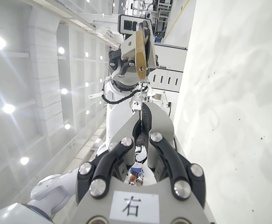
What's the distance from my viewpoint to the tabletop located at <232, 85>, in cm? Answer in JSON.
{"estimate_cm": 19.5}

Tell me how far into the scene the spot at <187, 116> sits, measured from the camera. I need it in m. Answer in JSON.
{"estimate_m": 0.378}

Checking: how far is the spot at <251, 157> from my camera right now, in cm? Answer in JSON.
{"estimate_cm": 14.6}

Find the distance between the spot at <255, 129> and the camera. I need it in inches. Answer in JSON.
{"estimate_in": 5.7}

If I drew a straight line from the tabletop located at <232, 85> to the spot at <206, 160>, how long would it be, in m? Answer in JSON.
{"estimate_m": 0.166}

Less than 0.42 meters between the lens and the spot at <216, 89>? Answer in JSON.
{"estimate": true}

